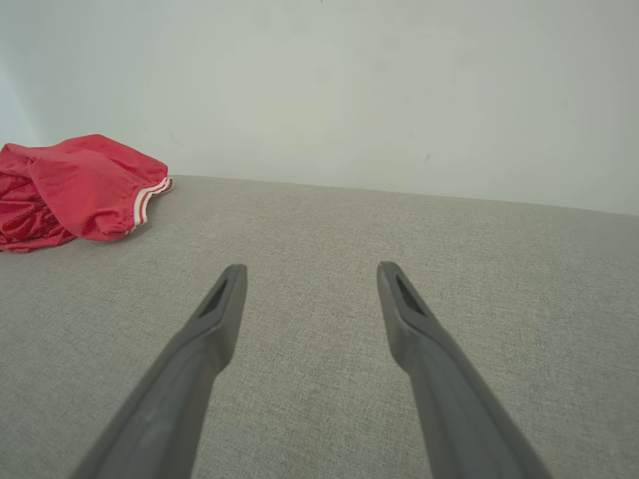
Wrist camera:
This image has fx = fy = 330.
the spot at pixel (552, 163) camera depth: 0.52 m.
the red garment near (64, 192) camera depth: 0.36 m.
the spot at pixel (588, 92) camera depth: 0.46 m.
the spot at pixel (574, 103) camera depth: 0.47 m.
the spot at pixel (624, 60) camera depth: 0.43 m.
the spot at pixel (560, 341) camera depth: 0.20 m.
